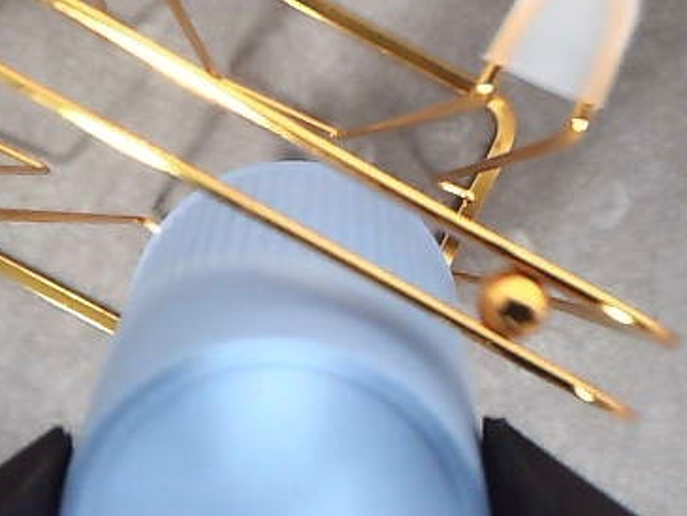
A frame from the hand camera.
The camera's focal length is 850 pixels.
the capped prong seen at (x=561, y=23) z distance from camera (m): 0.141
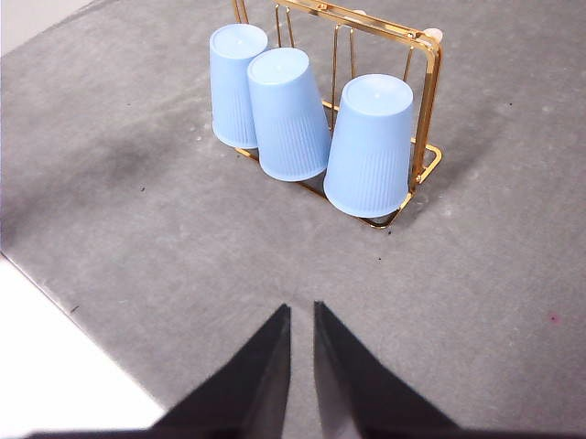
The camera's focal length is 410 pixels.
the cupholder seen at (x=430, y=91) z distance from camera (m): 0.346
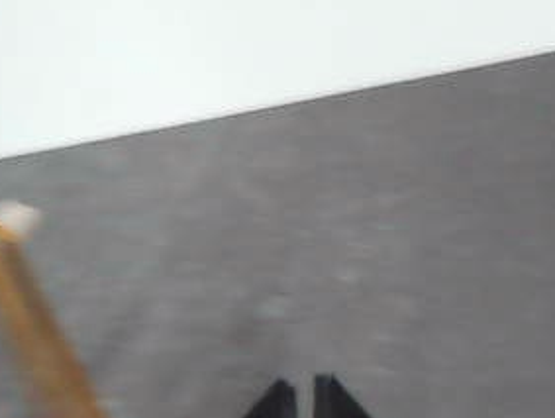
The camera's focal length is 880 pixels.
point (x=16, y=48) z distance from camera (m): 0.817
